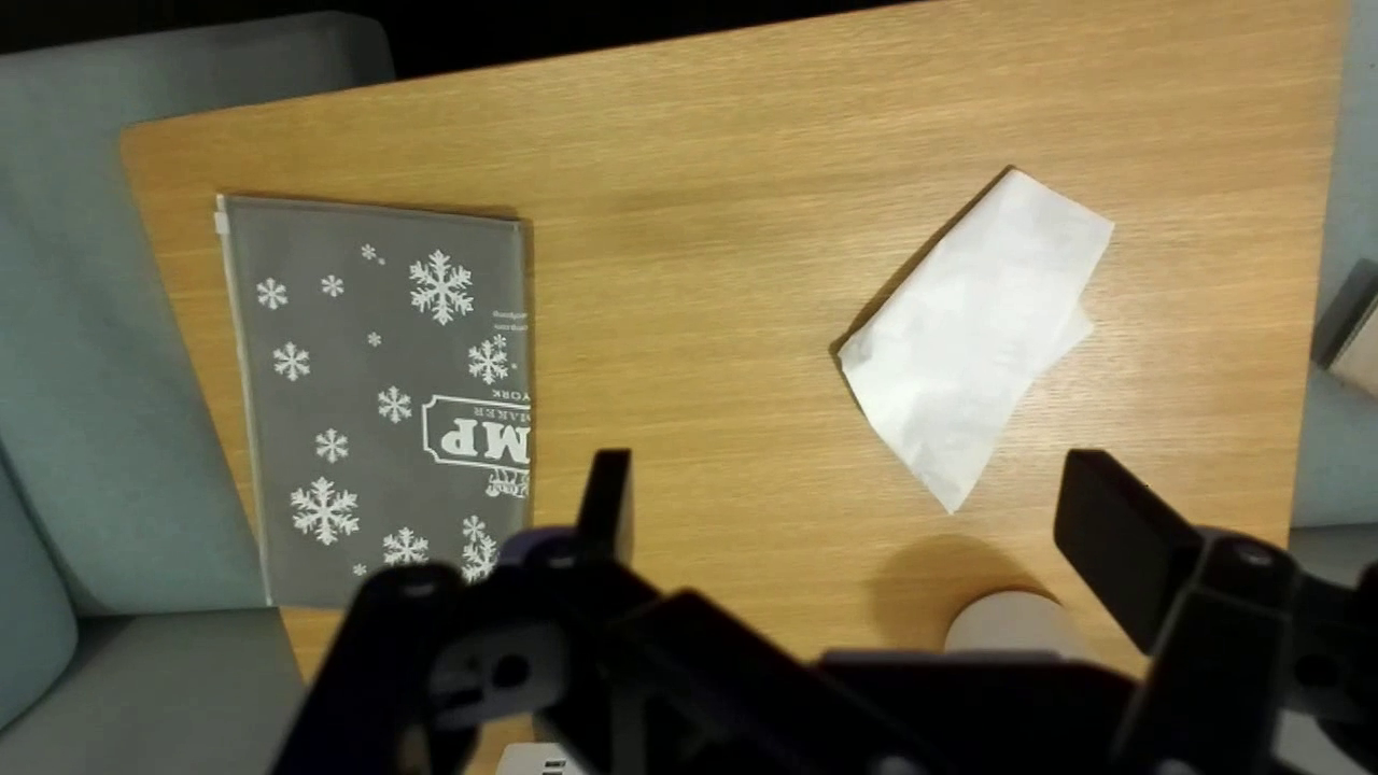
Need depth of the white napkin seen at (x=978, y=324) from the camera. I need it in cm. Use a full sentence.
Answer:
The white napkin seen at (x=978, y=324) lies at roughly 44.8 cm from the camera.
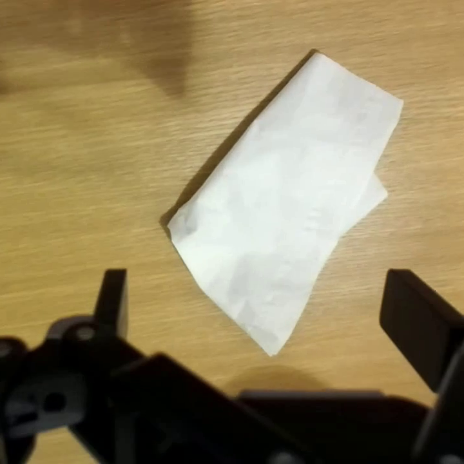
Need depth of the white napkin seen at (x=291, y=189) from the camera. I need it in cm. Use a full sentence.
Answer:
The white napkin seen at (x=291, y=189) lies at roughly 30.1 cm from the camera.
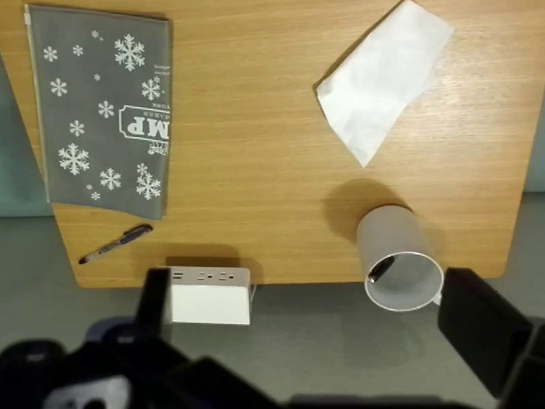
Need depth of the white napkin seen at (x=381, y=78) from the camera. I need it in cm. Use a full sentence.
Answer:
The white napkin seen at (x=381, y=78) lies at roughly 59.6 cm from the camera.
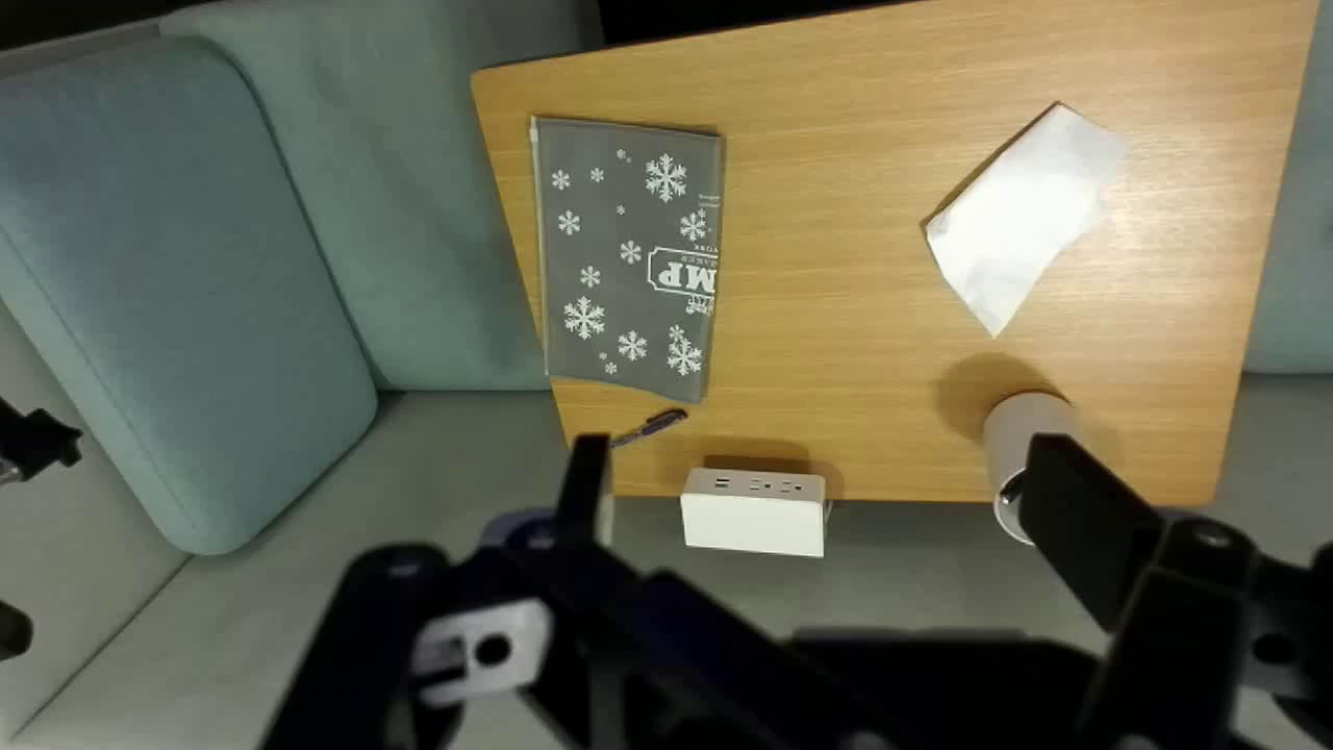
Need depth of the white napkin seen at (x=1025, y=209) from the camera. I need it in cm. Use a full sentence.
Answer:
The white napkin seen at (x=1025, y=209) lies at roughly 63.6 cm from the camera.
